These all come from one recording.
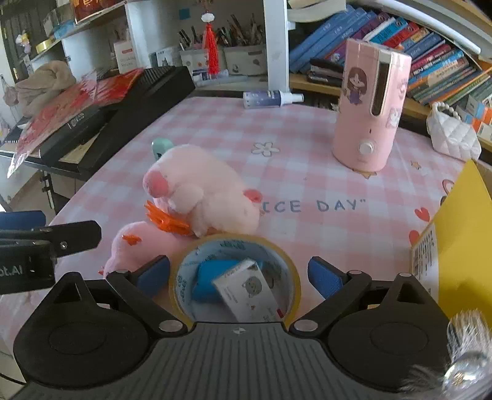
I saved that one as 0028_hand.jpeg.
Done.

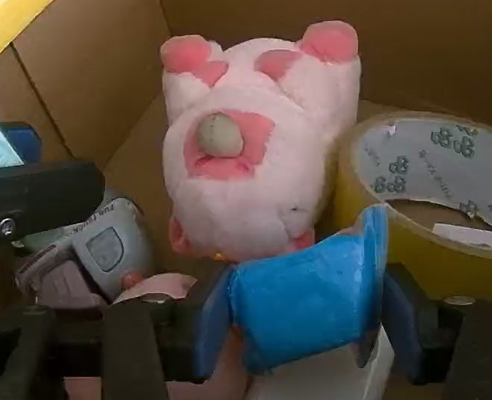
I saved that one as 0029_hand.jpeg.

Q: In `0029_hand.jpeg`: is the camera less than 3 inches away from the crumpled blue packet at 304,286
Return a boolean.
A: False
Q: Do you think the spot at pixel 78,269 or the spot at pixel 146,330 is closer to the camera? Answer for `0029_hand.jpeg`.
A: The spot at pixel 146,330.
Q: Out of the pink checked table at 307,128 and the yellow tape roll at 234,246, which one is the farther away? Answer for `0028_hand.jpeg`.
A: The pink checked table.
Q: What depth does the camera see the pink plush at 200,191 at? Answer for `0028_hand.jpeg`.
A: 7.1 inches.
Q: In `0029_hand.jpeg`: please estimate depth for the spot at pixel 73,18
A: 9.1 inches.
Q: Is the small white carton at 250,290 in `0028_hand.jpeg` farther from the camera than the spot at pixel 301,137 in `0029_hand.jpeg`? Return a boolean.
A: False
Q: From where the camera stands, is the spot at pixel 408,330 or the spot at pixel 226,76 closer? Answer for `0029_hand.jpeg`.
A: The spot at pixel 408,330.
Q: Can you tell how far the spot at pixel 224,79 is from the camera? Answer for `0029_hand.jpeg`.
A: 8.0 inches.
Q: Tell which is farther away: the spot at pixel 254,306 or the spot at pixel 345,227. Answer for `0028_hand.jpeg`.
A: The spot at pixel 345,227.
